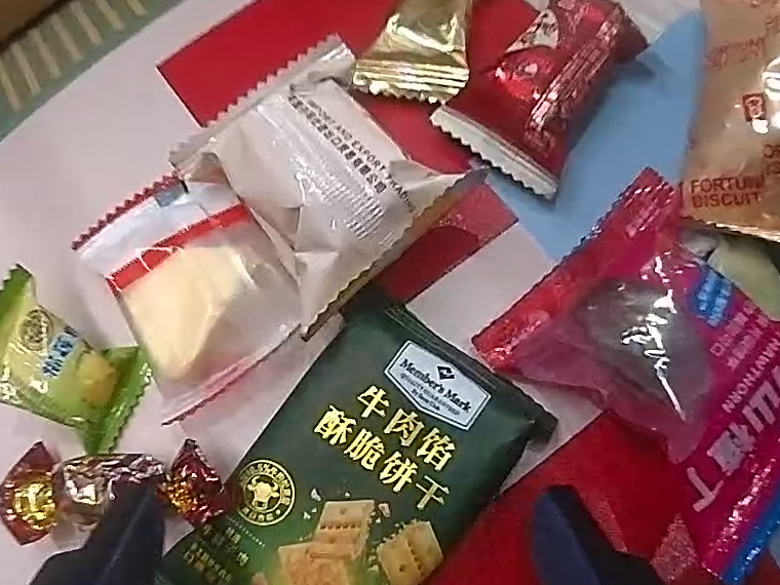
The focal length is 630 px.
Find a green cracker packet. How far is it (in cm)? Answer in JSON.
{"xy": [394, 439], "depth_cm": 12.4}
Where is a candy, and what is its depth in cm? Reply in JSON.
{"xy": [634, 323], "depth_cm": 10.8}
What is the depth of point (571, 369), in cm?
12.4
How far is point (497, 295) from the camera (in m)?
0.140
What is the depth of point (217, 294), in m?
0.139
